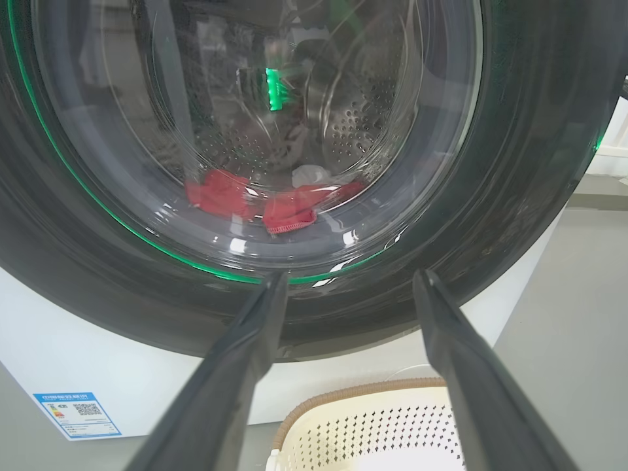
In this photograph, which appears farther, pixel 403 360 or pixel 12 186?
pixel 403 360

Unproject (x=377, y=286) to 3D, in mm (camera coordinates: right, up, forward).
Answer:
(62, -51, 302)

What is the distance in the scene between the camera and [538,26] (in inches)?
6.99

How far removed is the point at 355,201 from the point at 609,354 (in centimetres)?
66.7

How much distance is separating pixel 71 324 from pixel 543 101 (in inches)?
17.44

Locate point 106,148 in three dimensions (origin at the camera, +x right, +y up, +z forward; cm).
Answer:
(-15.7, 6.6, 25.4)

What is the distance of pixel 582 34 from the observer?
0.171 meters

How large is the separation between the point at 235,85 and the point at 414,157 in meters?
0.172

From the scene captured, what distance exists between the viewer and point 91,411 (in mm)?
398

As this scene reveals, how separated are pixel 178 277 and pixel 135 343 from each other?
0.112 m

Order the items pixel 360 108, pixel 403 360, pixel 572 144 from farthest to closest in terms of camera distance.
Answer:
pixel 403 360 > pixel 360 108 > pixel 572 144

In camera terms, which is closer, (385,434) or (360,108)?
(360,108)

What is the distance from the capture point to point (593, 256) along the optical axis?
34.69 inches

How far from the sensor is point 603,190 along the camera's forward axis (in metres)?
1.200

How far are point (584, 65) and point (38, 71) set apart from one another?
356mm

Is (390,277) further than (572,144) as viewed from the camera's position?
Yes

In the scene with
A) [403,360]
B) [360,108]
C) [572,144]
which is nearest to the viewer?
[572,144]

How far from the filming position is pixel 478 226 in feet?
0.847

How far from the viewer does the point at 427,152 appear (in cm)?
27.1

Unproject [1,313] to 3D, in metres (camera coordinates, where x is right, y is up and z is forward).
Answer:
(-0.283, -0.070, 0.305)

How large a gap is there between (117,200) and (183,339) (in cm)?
13.1

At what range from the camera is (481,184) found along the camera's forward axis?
245mm

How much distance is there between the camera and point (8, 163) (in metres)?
0.216
